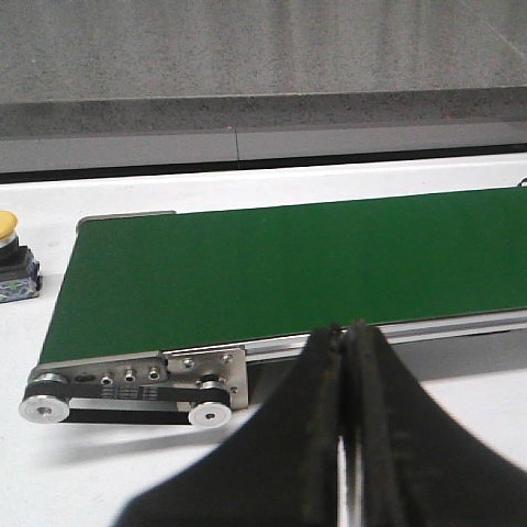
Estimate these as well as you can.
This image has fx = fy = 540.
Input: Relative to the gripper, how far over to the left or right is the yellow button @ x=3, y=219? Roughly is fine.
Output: left: 27 centimeters
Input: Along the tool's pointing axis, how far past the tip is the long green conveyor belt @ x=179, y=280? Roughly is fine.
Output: 27 centimeters
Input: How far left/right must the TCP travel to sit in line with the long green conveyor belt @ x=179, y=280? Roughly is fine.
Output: left: 12 centimeters
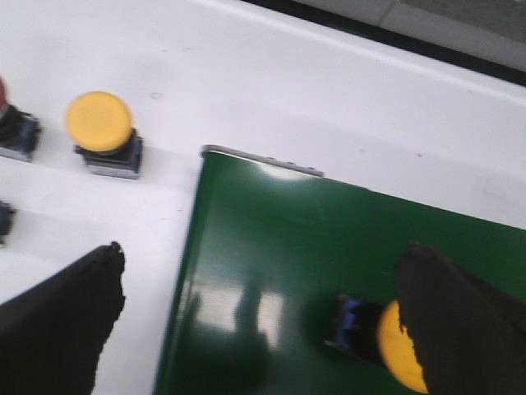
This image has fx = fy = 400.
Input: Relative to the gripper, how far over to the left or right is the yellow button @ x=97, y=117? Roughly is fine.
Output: left: 10 centimeters
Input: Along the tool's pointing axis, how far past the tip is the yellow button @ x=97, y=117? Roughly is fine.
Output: 15 centimeters
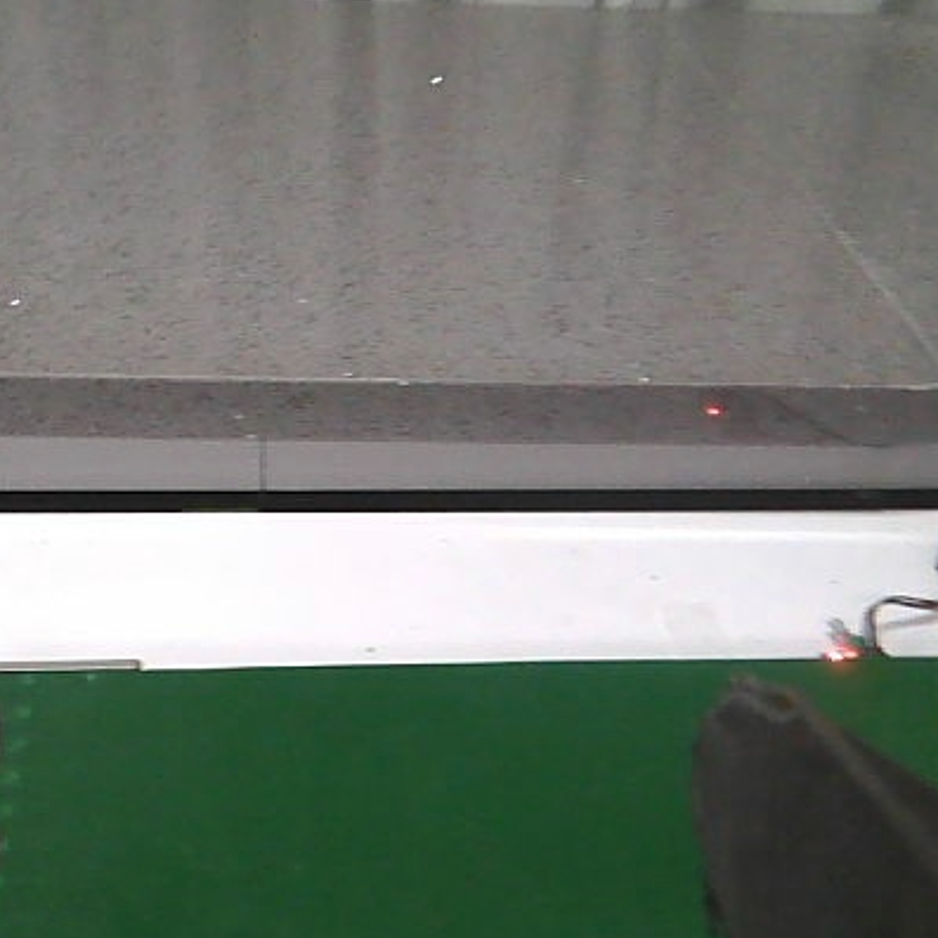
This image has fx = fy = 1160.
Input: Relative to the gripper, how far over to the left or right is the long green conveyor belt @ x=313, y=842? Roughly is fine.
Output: left: 1 centimeter
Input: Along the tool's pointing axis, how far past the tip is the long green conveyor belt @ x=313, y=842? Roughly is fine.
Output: 26 centimeters
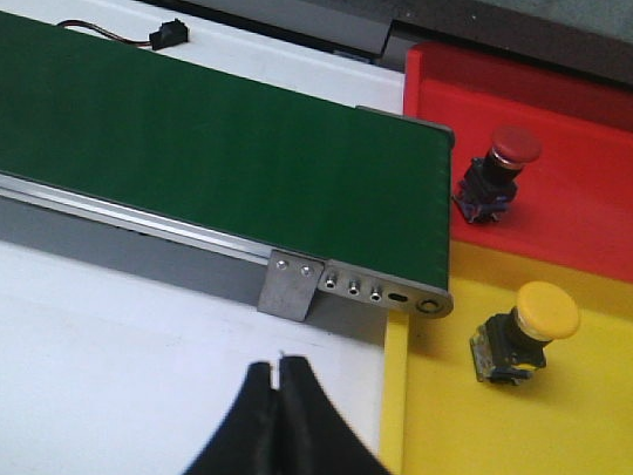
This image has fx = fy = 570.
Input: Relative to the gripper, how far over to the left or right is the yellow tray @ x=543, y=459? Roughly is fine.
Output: right: 17 centimeters
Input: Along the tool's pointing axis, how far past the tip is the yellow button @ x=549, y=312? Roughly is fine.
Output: 20 centimeters
